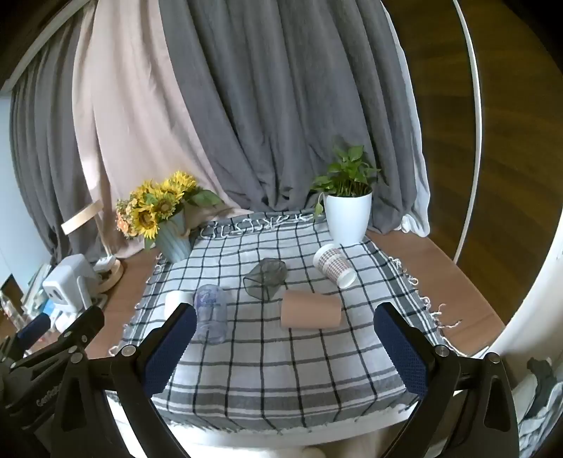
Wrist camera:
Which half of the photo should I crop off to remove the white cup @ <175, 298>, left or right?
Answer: left
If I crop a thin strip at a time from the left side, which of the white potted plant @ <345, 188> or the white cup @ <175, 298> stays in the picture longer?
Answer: the white potted plant
